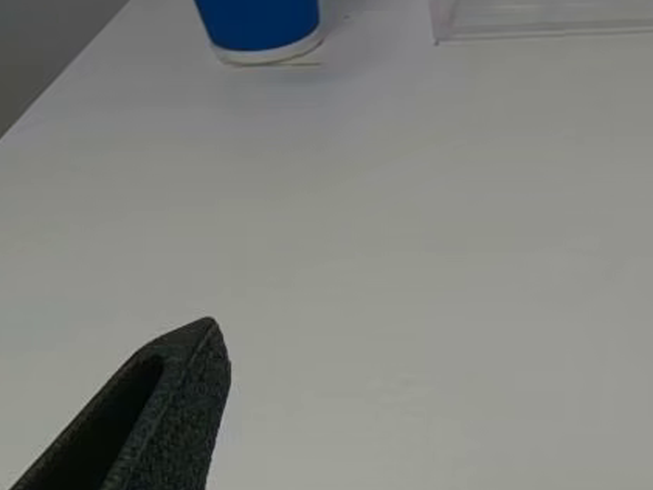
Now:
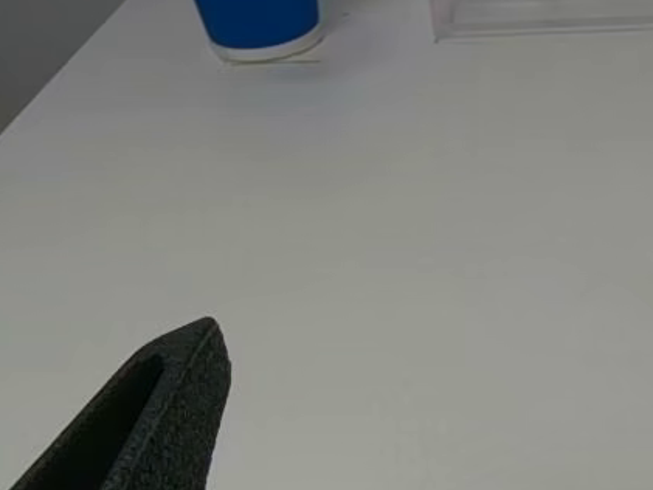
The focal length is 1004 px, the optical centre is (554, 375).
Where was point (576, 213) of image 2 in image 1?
[575, 214]
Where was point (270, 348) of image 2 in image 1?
[272, 346]
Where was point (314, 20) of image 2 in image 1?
[314, 23]
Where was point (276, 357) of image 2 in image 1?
[277, 357]
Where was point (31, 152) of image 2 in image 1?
[33, 154]
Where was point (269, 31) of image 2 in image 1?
[270, 34]
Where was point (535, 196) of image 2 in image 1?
[535, 197]
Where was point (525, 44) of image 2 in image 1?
[524, 46]
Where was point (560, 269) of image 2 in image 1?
[559, 270]
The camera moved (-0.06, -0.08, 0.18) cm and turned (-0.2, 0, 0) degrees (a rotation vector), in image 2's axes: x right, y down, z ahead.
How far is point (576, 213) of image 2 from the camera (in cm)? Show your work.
In image 1: (575, 214)
Lens distortion: small
Without the rotation = (575, 214) rotated by (0.2, 0, 0) degrees = (575, 210)
Disparity in y = 210 − 213 = -3 px, too small to triangulate
Estimated depth ≈ 38.8 cm
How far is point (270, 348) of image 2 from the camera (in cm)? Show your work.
In image 1: (272, 346)
Lens distortion: small
Without the rotation = (272, 346) rotated by (0.2, 0, 0) degrees = (272, 342)
Disparity in y = 342 − 348 = -6 px, too small to triangulate
Estimated depth ≈ 33.8 cm
